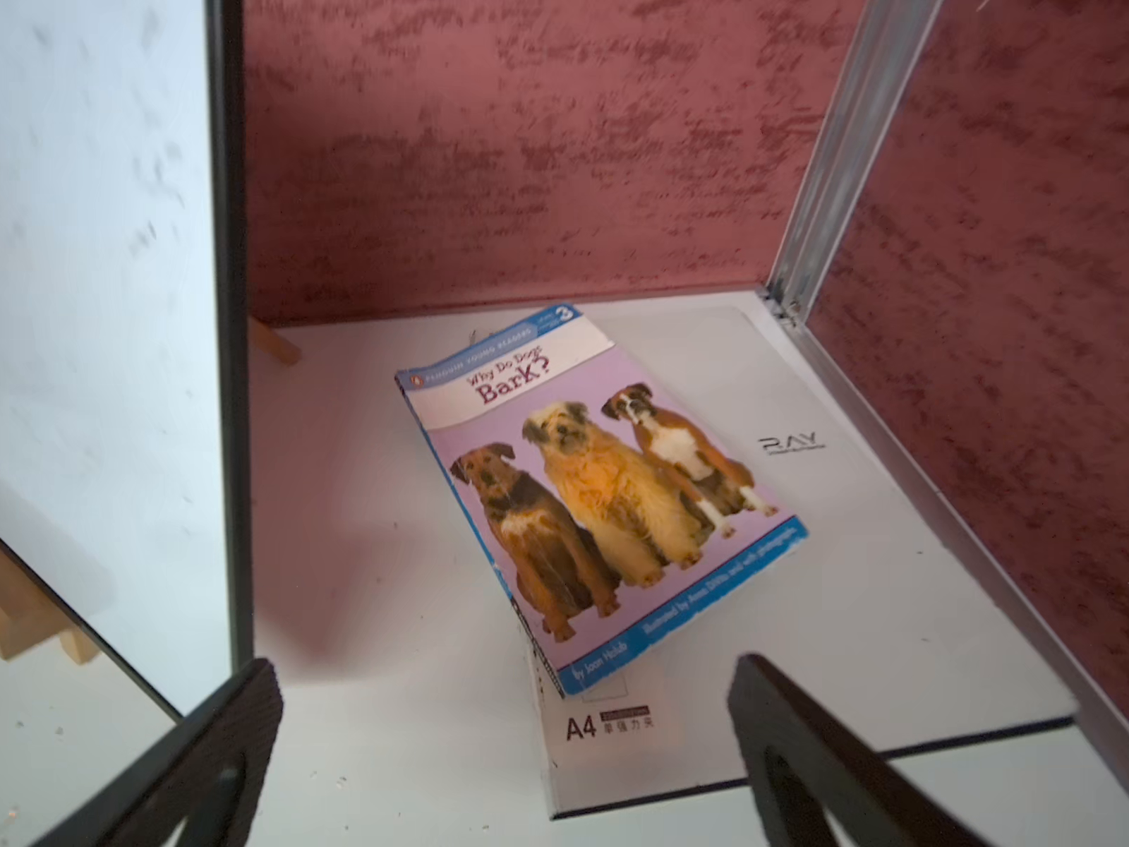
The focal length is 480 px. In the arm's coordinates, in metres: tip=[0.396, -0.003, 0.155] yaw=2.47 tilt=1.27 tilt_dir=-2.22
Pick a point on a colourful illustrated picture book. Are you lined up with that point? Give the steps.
Colourful illustrated picture book: at (626, 521)
Where the gripper would land if it went straight down: (529, 827)
Gap right in the picture ~ 0.059 m
Gap up in the picture ~ 0.121 m
Picture right, in the arm's axes = (cos(yaw), sin(yaw)) = (cos(2.47), sin(2.47)) = (-0.783, 0.622)
Picture up, in the arm's axes = (-sin(yaw), cos(yaw)) = (-0.622, -0.783)
Move = gap right * picture right + gap up * picture up = 0.059 * (-0.783, 0.622) + 0.121 * (-0.622, -0.783) = (-0.121, -0.058) m
Target = tip + move = (0.396, -0.003) + (-0.121, -0.058) = (0.275, -0.061) m
Length of the move = sqrt((-0.121)**2 + (-0.058)**2) = 0.134 m
Lined up (within 0.02 m)? 0.134 >= 0.02, so no
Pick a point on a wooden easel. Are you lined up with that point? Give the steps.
Wooden easel: at (5, 604)
Where the gripper would land if it went straight down: (529, 827)
Gap right in the picture ~ -0.245 m
Gap up in the picture ~ 0.070 m
Picture right, in the arm's axes = (cos(yaw), sin(yaw)) = (cos(2.47), sin(2.47)) = (-0.783, 0.622)
Picture up, in the arm's axes = (-sin(yaw), cos(yaw)) = (-0.622, -0.783)
Move = gap right * picture right + gap up * picture up = -0.245 * (-0.783, 0.622) + 0.070 * (-0.622, -0.783) = (0.148, -0.207) m
Target = tip + move = (0.396, -0.003) + (0.148, -0.207) = (0.544, -0.210) m
Length of the move = sqrt(0.148**2 + (-0.207)**2) = 0.254 m
Lined up (within 0.02 m)? 0.254 >= 0.02, so no
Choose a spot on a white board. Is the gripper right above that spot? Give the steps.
White board: at (33, 178)
Where the gripper would land if it went straight down: (529, 827)
Gap right in the picture ~ -0.140 m
Gap up in the picture ~ 0.117 m
Picture right, in the arm's axes = (cos(yaw), sin(yaw)) = (cos(2.47), sin(2.47)) = (-0.783, 0.622)
Picture up, in the arm's axes = (-sin(yaw), cos(yaw)) = (-0.622, -0.783)
Move = gap right * picture right + gap up * picture up = -0.140 * (-0.783, 0.622) + 0.117 * (-0.622, -0.783) = (0.037, -0.179) m
Target = tip + move = (0.396, -0.003) + (0.037, -0.179) = (0.433, -0.182) m
Length of the move = sqrt(0.037**2 + (-0.179)**2) = 0.183 m
Lined up (within 0.02 m)? 0.183 >= 0.02, so no
